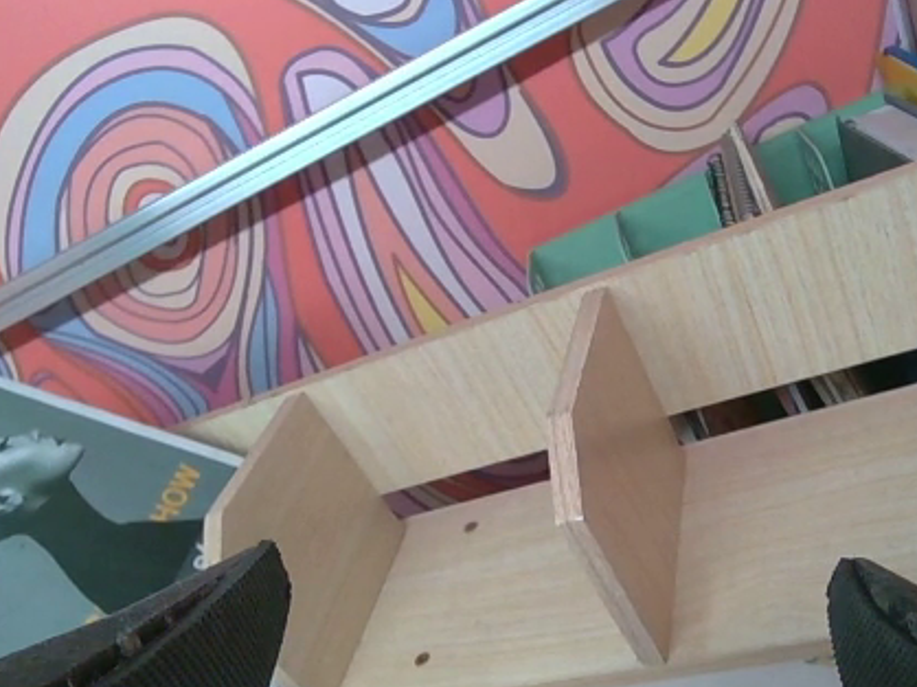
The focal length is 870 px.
quick check: the paper booklet seen at (29, 514) left or right of the tool tip
=> left
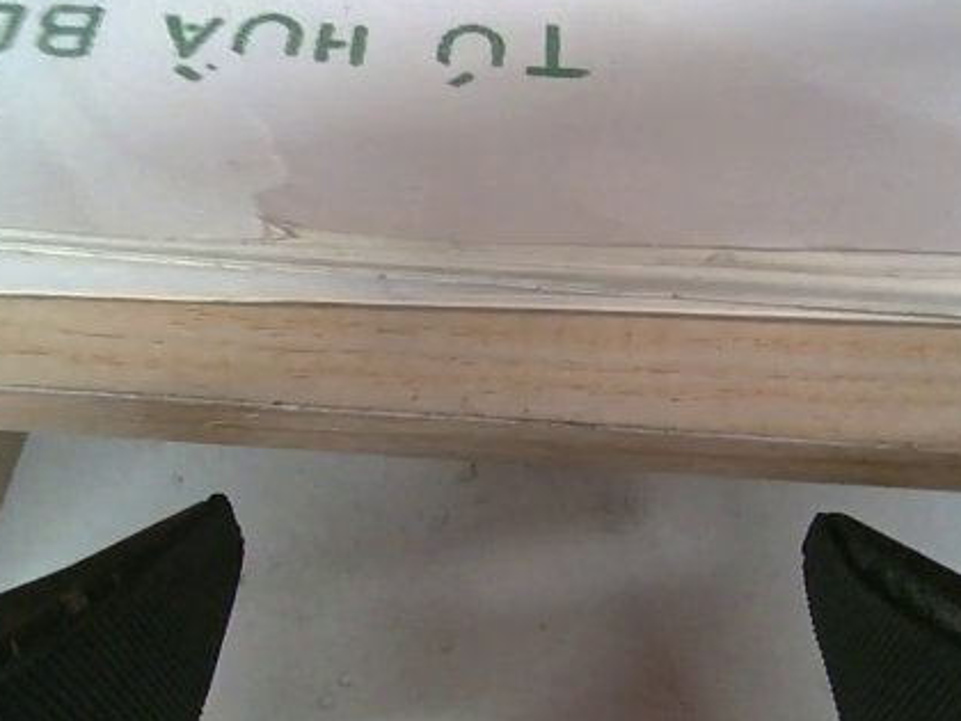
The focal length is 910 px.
quick check: the paper booklet seen at (936, 90) left or right of the tool tip
=> right
